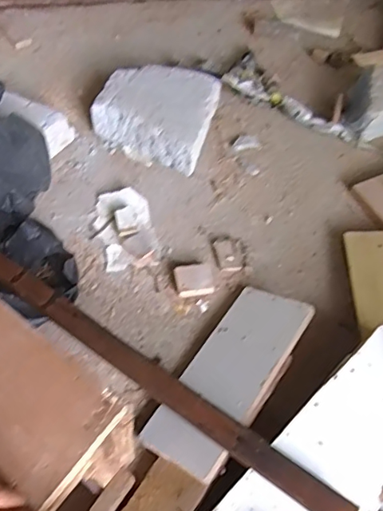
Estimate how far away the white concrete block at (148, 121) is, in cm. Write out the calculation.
Edge pixels: (97, 95), (207, 136)
Physical size ~ 21.0 cm
Size in pixels = sqrt((207 - 97)**2 + (136 - 95)**2) = 117 px
Focal length ~ 510 px
Distance = focal length * physical size / size in pixels = 510 * 21.0 / 117 = 91.5 cm
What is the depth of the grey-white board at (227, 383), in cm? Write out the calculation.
Edge pixels: (285, 297), (171, 463)
Physical size ~ 25.5 cm
Size in pixels = sqrt((285 - 171)**2 + (463 - 297)**2) = 201 px
Distance = focal length * physical size / size in pixels = 510 * 25.5 / 201 = 64.7 cm
